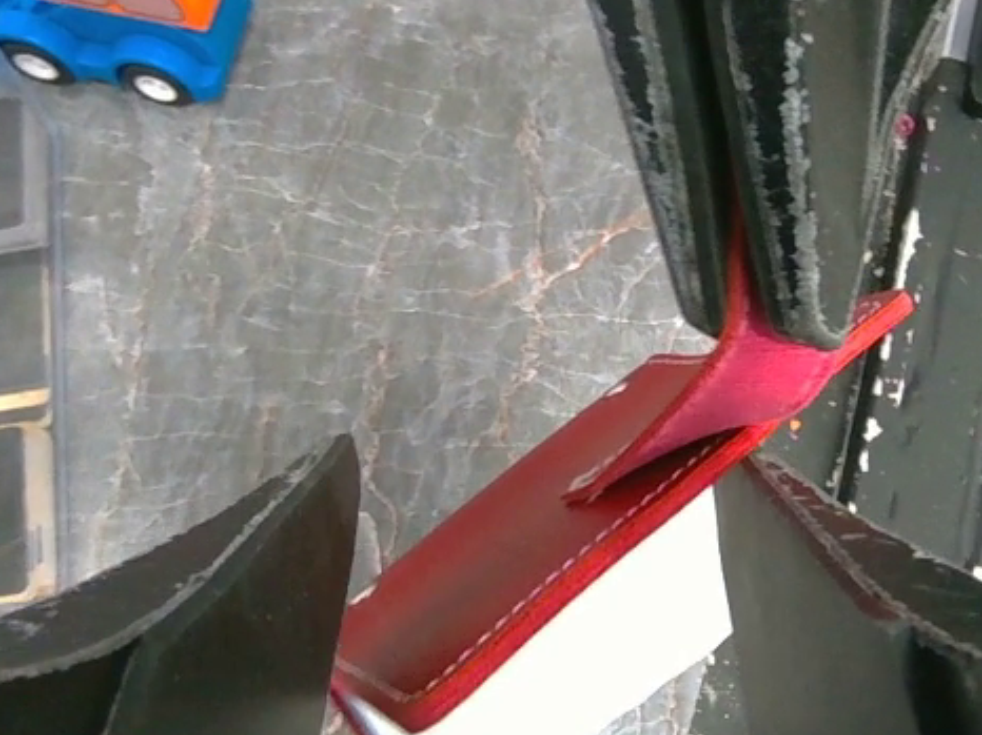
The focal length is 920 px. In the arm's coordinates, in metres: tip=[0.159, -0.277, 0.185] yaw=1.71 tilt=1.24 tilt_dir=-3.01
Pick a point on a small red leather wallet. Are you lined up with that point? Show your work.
Small red leather wallet: pixel (548, 605)
Where the gripper would land if it went straight down: (535, 457)
Error right in the image ≈ 0.001 m
Error up in the image ≈ -0.025 m
Image right, in the arm's axes = (cos(yaw), sin(yaw)) = (cos(1.71), sin(1.71)) = (-0.139, 0.990)
Image up, in the arm's axes = (-sin(yaw), cos(yaw)) = (-0.990, -0.139)
Move = error right × image right + error up × image up = 0.001 × (-0.139, 0.990) + (-0.025) × (-0.990, -0.139) = (0.025, 0.004) m
New position = tip + move = (0.159, -0.277) + (0.025, 0.004) = (0.184, -0.273) m
Distance to move = √(0.025² + 0.004²) = 0.025 m
Lined up (within 0.02 m)? 0.025 ≥ 0.02, so no
